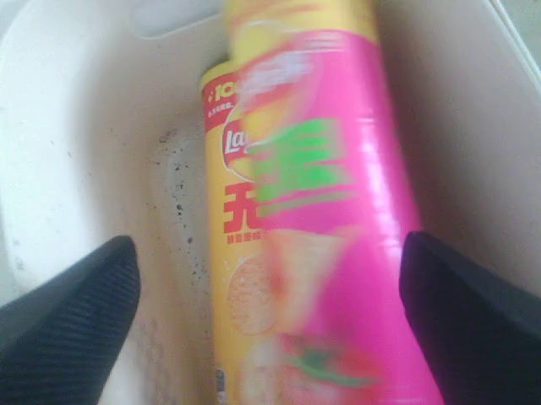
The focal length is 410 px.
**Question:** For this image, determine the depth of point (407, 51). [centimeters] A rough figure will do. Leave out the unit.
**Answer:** 19

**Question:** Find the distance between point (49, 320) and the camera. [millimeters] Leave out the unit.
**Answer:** 78

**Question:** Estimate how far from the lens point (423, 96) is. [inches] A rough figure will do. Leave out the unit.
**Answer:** 7

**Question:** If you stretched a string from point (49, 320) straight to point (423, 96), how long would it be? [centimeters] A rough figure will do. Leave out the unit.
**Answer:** 17

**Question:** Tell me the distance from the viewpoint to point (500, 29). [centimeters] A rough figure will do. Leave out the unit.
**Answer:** 14

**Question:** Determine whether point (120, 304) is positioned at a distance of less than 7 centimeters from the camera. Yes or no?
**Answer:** no

